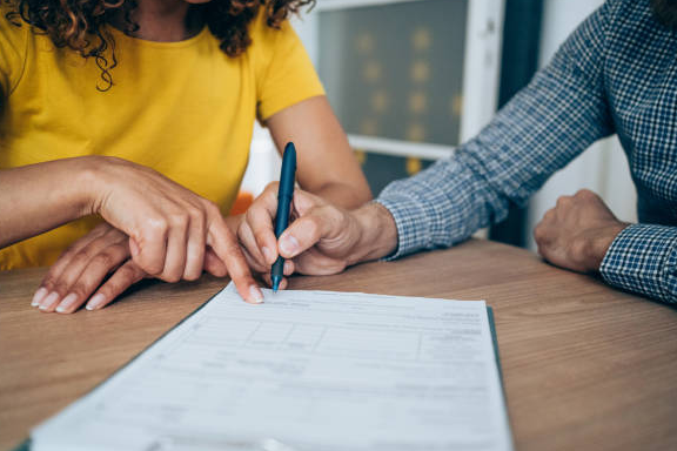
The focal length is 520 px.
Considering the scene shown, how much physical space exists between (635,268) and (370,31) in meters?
2.08

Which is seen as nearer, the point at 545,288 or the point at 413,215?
the point at 545,288

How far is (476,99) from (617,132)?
0.94 metres

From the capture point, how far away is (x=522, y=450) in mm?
344

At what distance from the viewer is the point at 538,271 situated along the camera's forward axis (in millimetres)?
768

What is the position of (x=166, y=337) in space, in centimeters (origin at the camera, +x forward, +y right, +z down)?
(48, -16, 10)

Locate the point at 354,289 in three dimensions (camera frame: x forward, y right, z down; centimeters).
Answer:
(67, 2, 8)

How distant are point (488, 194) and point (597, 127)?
26 cm

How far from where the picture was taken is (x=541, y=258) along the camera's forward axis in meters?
0.84

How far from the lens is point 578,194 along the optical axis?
875 millimetres

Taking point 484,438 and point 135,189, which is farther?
point 135,189

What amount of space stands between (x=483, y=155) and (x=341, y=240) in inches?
16.8

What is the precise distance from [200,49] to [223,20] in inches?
2.9

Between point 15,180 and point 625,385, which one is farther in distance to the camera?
point 15,180

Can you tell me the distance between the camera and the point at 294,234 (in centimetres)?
65

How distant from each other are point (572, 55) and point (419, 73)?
130cm

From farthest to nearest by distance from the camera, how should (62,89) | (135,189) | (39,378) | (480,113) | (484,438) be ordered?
(480,113) > (62,89) > (135,189) > (39,378) > (484,438)

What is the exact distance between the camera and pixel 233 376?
1.32ft

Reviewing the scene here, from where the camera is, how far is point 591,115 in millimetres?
1027

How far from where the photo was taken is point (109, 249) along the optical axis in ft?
2.12

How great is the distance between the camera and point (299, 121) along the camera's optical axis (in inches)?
42.6

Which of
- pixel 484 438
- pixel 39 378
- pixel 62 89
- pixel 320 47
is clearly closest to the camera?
pixel 484 438

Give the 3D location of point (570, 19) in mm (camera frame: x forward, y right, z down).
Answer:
(1813, 804, -714)
